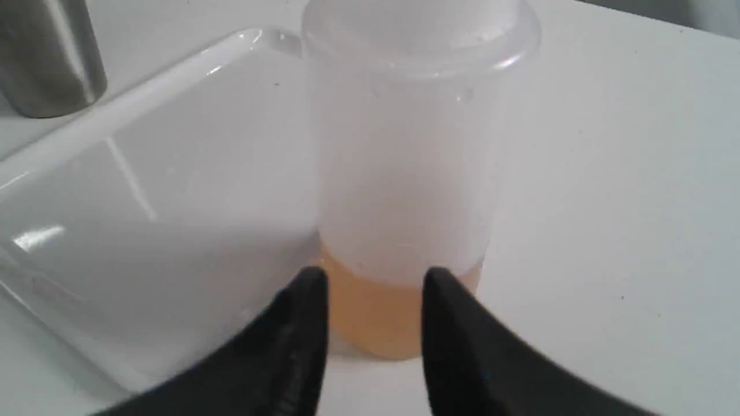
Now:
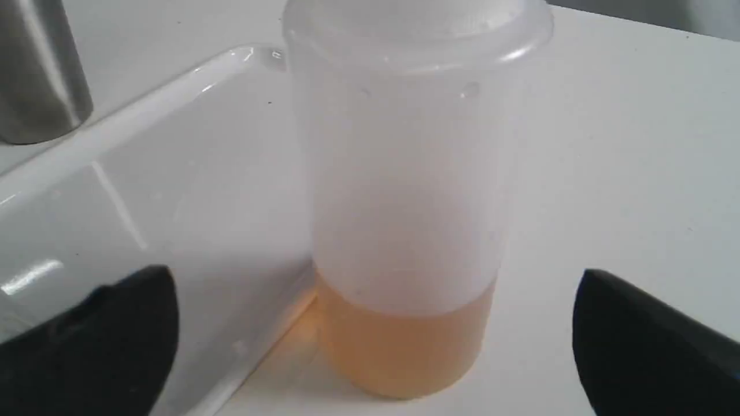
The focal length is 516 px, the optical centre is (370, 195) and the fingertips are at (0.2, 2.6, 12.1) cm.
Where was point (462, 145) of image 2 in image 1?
[457, 141]
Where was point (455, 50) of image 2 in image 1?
[454, 59]
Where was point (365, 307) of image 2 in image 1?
[366, 277]
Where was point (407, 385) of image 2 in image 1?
[401, 346]
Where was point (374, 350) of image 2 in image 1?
[372, 315]
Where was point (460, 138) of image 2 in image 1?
[455, 134]
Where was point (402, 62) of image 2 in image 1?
[406, 68]
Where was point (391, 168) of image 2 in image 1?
[393, 159]
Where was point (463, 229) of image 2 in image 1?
[454, 213]
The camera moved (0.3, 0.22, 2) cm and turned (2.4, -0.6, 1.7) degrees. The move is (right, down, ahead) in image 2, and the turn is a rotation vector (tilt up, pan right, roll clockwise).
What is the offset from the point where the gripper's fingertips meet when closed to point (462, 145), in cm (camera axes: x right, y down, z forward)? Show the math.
Match in image 1: (457, 141)
Lens distortion: small
Without the rotation = (457, 141) rotated by (-2.4, 0.6, -1.7) degrees = (461, 160)
Disparity in y = 160 - 145 = 15 px
Pixels from centre = 160 - 195 = -35 px
Depth = (focal length * move down - pixels from centre * move ahead) / disparity = (516 * 0.22 - (-35) * 2) / 15 = (113.52 - (-70)) / 15 = 183.52 / 15 = 12.2 cm
Right of the camera = (x - centre x) * depth / focal length = (462 - 370) * 12.2 / 516 = 2.2 cm
Down from the camera = (y - centre y) * depth / focal length = (145 - 195) * 12.2 / 516 = -1.2 cm
From the fingertips = (right, down, depth) - fingertips = (2.2, -1.2, 12.2) - (0.2, 2.6, 12.1) = (2.0, -3.8, 0.1) cm
Would the fingertips close on that exact spot? no
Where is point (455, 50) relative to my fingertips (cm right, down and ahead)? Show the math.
Match in image 1: (454, 59)
Lens distortion: small
Without the rotation = (454, 59) rotated by (-2.4, 0.6, -1.7) degrees = (455, 79)
Disparity in y = 79 - 50 = 29 px
Pixels from centre = 79 - 195 = -116 px
Depth = (focal length * move down - pixels from centre * move ahead) / disparity = (516 * 0.22 - (-116) * 2) / 29 = (113.52 - (-232)) / 29 = 345.52 / 29 = 11.9 cm
Right of the camera = (x - centre x) * depth / focal length = (455 - 370) * 11.9 / 516 = 2.0 cm
Down from the camera = (y - centre y) * depth / focal length = (50 - 195) * 11.9 / 516 = -3.3 cm
From the fingertips = (right, down, depth) - fingertips = (2.0, -3.3, 11.9) - (0.2, 2.6, 12.1) = (1.8, -5.9, -0.2) cm
Would the fingertips close on that exact spot? no
